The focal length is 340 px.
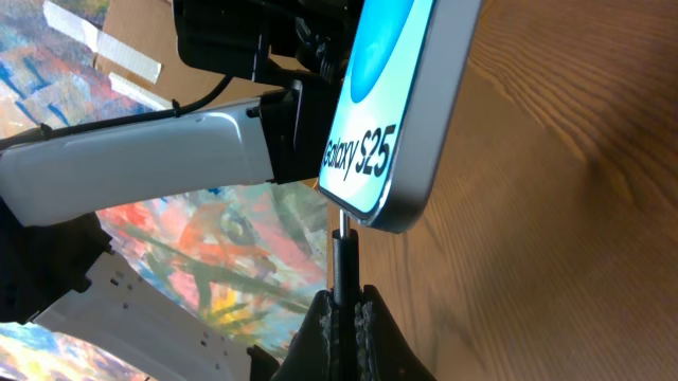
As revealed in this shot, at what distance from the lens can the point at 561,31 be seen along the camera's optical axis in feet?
1.474

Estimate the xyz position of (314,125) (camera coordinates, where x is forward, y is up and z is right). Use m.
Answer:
(0.230, 0.042, -0.014)

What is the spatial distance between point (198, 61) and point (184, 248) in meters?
0.942

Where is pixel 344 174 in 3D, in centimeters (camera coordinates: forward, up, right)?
(8.0, 0.3, 0.2)

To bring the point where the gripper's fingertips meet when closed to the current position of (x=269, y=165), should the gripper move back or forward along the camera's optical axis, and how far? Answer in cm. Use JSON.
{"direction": "forward", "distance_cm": 14.9}

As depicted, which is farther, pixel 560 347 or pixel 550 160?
pixel 550 160

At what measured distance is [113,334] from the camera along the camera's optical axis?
294 mm

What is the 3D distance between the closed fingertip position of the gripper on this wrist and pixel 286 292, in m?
1.126

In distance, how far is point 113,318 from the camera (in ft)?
0.966

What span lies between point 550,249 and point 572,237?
2.2cm

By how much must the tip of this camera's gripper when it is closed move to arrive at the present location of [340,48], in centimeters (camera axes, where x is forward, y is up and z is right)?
(9.1, 11.1, 0.3)

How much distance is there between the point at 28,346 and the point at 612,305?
1.576 metres

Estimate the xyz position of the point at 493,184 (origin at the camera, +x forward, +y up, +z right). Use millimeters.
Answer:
(421, 5, 193)

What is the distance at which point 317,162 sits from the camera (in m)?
0.243

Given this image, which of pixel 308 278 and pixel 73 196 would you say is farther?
pixel 308 278

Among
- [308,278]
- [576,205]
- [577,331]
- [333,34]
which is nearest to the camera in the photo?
[333,34]

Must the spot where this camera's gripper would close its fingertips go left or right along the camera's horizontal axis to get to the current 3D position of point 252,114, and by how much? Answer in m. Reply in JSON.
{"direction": "left", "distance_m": 0.057}

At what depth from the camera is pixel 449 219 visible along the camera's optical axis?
458mm

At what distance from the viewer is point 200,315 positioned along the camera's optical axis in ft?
4.088

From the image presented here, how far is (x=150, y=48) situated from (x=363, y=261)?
61.3cm

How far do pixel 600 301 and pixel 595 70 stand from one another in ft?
0.839

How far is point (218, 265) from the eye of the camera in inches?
42.89

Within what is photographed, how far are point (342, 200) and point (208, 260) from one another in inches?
43.53

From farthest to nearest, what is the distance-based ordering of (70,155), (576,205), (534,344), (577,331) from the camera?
(576,205), (534,344), (577,331), (70,155)

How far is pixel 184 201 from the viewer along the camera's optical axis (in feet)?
3.113

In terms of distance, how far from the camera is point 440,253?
1.454ft
